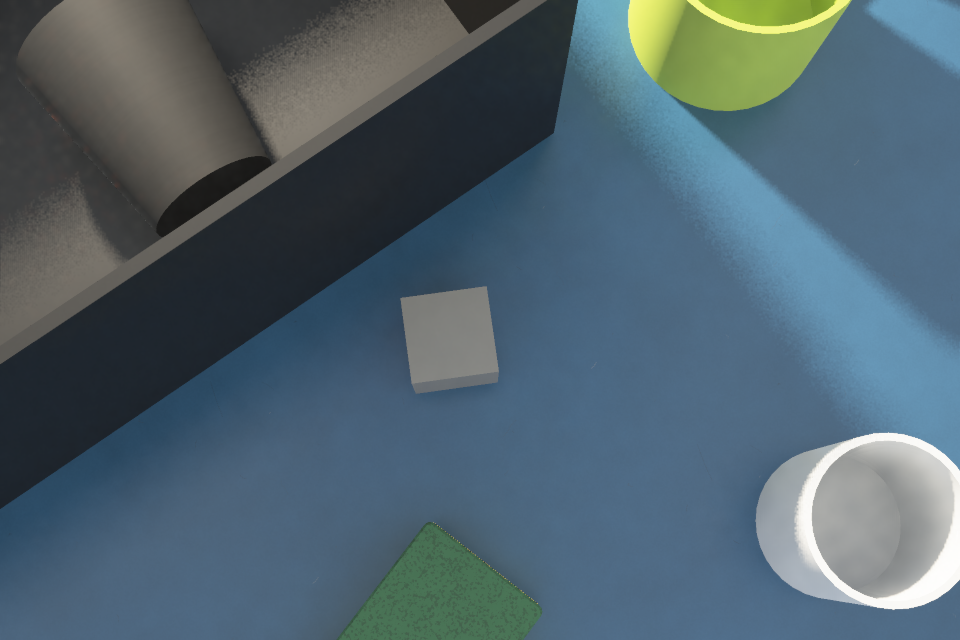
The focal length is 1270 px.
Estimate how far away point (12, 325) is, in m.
0.585
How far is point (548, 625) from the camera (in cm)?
56.6
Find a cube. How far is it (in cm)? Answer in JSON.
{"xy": [450, 340], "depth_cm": 54.9}
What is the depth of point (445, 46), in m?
0.609
